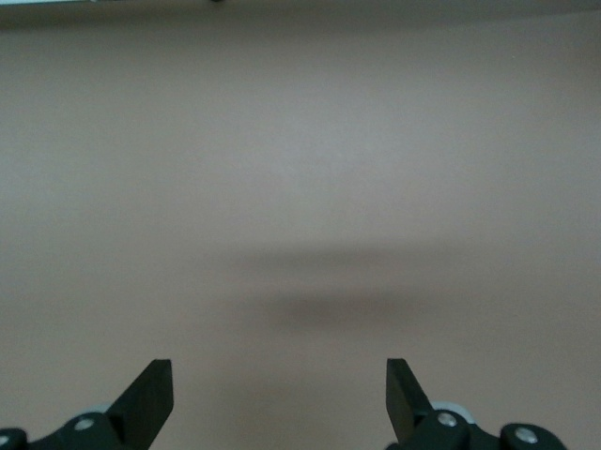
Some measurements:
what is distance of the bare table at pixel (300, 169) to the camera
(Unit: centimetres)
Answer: 50.5
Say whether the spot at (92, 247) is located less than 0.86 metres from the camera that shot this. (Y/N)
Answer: Y.
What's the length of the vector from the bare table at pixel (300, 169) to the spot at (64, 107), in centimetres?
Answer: 35.0
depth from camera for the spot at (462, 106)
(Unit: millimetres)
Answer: 487
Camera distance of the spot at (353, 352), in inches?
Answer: 20.6
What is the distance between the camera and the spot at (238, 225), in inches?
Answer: 20.3
